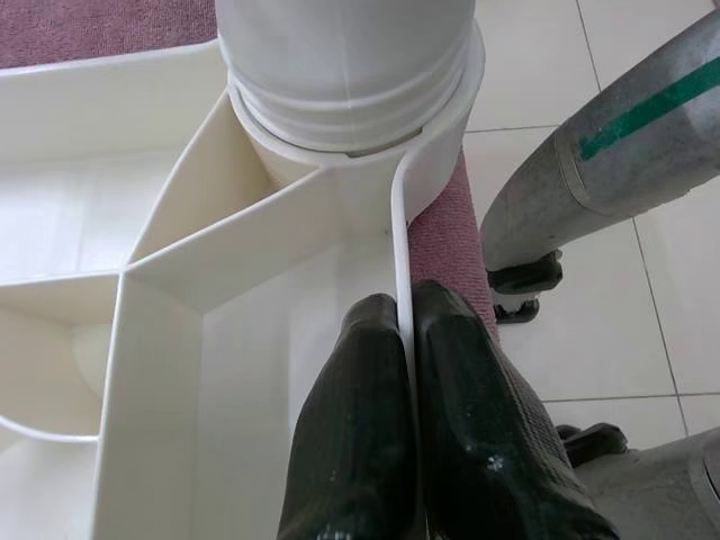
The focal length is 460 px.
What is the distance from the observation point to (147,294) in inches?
5.45

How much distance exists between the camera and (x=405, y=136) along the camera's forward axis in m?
0.11

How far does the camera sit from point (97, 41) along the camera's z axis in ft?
0.73

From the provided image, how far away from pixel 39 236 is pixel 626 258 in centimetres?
86.7

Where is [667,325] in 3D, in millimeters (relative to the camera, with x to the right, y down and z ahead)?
(518, 96, 782)

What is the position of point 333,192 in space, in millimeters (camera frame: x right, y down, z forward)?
(-9, -21, 129)

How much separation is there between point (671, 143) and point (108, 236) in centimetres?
33.2

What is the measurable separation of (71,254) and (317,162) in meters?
0.14

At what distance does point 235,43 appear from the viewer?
99 millimetres

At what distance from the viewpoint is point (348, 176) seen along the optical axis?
123 mm

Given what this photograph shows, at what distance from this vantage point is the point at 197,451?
0.15m

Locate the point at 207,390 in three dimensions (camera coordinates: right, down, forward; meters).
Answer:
(-0.053, 0.041, 0.155)

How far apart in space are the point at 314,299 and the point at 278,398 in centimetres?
3.4

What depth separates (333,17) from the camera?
84 millimetres

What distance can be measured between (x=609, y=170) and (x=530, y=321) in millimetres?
503

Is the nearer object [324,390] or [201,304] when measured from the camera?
[324,390]

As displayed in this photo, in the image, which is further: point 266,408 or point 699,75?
point 699,75

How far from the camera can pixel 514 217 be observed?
472 mm

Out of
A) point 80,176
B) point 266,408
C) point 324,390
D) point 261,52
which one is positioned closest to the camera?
point 324,390

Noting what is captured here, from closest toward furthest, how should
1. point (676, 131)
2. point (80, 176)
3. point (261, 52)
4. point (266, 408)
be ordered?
point (261, 52) → point (266, 408) → point (80, 176) → point (676, 131)

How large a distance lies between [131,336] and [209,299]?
28 mm

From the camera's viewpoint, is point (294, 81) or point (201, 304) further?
point (201, 304)

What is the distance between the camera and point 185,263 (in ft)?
0.44
